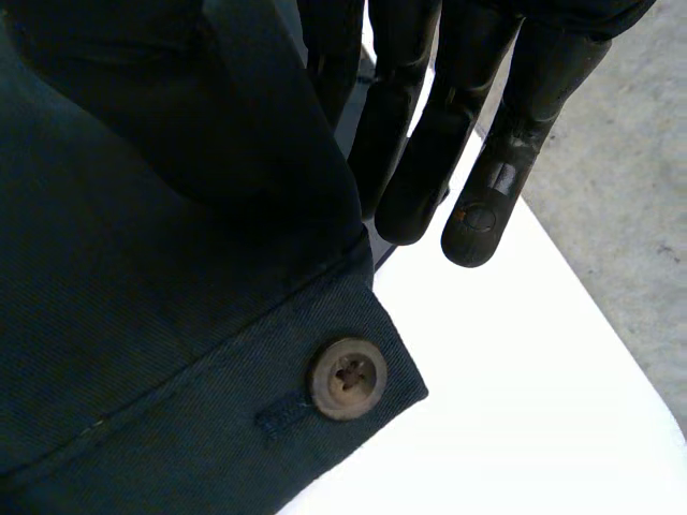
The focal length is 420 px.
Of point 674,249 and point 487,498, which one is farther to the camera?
point 674,249

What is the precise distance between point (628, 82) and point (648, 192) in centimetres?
14.0

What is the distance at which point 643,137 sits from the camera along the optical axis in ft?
1.707

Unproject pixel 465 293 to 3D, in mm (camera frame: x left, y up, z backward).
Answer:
(-128, -40, -433)

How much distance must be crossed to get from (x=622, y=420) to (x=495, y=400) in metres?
0.230

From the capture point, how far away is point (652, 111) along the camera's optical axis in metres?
0.509

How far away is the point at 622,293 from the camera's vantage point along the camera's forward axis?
22.75 inches

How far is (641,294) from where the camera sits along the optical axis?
56.5 cm

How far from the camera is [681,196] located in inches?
20.25

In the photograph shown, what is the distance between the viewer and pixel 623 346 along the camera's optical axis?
583mm

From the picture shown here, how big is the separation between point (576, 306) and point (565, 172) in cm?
18.4

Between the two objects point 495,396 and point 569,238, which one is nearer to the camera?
point 495,396

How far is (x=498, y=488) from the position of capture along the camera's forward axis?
37.7 centimetres

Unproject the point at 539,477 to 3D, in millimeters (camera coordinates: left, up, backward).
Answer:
(-195, -219, -408)

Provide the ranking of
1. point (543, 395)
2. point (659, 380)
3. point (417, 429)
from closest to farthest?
point (417, 429) < point (543, 395) < point (659, 380)

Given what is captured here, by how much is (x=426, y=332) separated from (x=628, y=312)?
37.4cm

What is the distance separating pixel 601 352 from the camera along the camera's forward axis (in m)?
0.541
